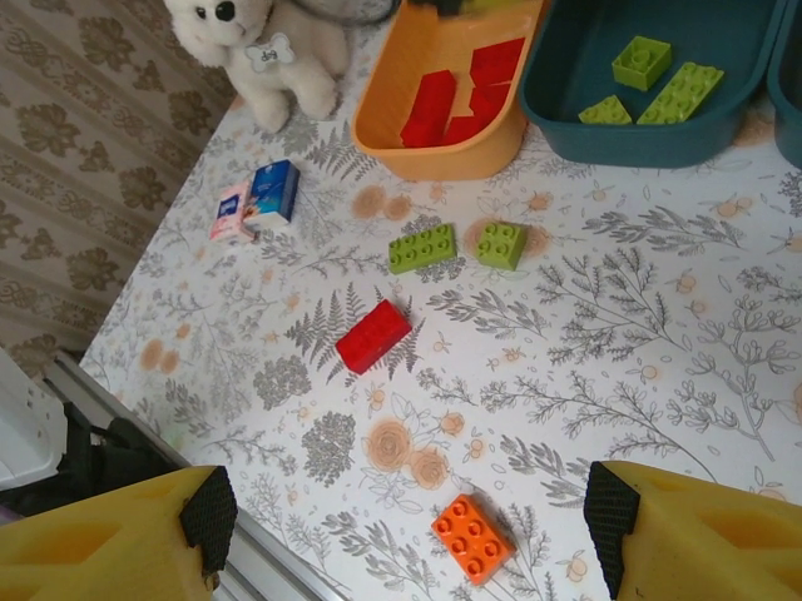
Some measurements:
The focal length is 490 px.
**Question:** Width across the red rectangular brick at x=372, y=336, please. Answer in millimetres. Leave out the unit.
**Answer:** 36

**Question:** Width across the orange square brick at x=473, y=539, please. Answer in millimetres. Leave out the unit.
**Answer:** 34

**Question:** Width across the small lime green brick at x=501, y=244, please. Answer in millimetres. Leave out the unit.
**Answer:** 36

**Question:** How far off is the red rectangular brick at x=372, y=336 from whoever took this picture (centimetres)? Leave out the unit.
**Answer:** 42

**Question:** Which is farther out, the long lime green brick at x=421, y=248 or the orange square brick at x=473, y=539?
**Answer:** long lime green brick

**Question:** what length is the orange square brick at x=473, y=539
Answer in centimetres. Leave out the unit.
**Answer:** 5

